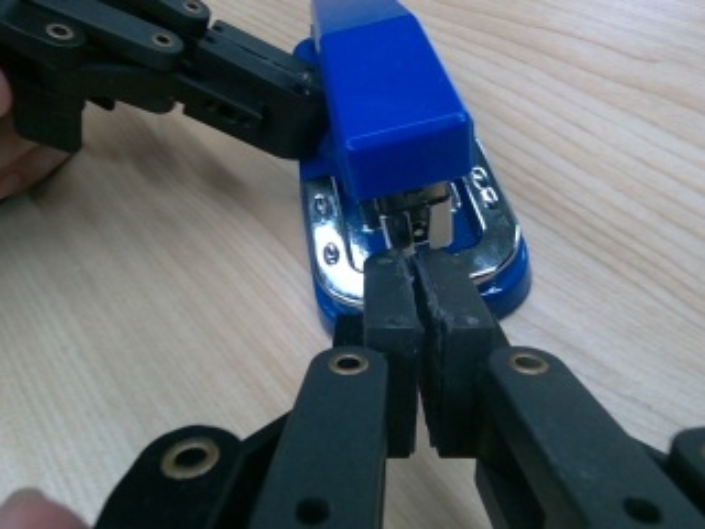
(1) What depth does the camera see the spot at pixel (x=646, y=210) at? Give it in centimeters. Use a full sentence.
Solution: The spot at pixel (x=646, y=210) is at a depth of 13.2 centimetres.
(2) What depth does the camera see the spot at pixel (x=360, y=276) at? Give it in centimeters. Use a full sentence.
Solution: The spot at pixel (x=360, y=276) is at a depth of 10.6 centimetres.
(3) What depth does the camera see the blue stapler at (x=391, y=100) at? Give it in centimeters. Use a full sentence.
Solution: The blue stapler at (x=391, y=100) is at a depth of 7.8 centimetres.
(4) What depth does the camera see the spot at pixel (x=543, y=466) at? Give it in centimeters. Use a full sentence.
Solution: The spot at pixel (x=543, y=466) is at a depth of 5.1 centimetres.
